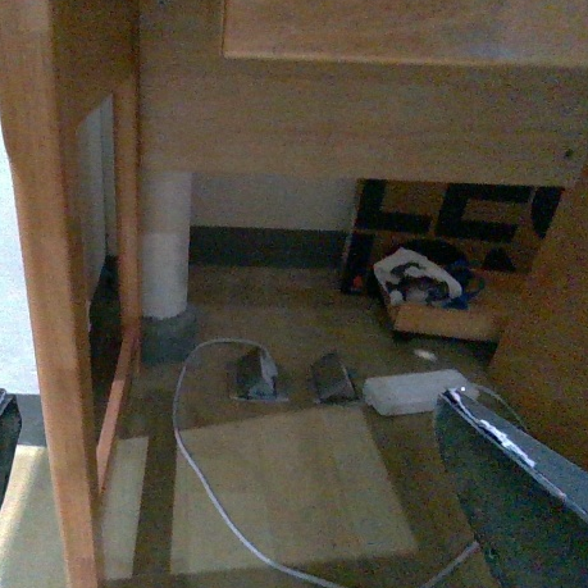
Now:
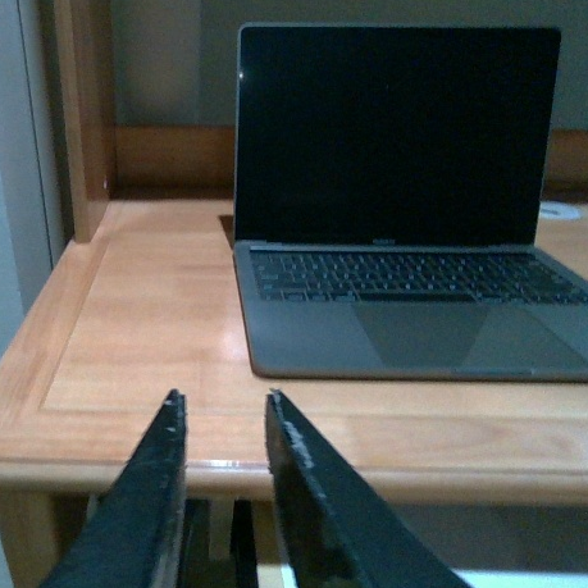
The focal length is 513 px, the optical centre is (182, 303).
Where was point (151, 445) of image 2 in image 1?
on the gripper
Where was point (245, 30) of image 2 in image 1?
out of view
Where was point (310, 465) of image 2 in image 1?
on the gripper
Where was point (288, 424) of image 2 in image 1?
on the gripper
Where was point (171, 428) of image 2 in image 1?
on the gripper
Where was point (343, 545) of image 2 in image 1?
on the gripper
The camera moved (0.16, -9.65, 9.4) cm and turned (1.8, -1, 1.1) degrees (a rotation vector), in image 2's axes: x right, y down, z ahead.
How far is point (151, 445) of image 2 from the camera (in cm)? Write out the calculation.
Same point in image 1: it moves with the camera, so can't triangulate
Estimated depth ~ 8.0 cm
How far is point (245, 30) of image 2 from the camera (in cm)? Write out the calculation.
Same point in image 1: out of view, so can't triangulate
Estimated depth ~ 47.1 cm
